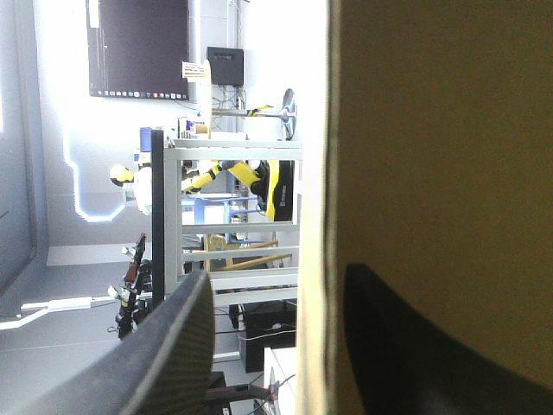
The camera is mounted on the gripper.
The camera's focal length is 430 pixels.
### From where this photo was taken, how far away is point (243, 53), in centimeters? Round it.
610

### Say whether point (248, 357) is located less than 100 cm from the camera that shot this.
nope

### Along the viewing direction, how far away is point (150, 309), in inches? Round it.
80

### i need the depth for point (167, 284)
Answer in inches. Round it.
71

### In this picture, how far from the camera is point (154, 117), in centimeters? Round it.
628

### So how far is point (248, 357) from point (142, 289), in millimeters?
697

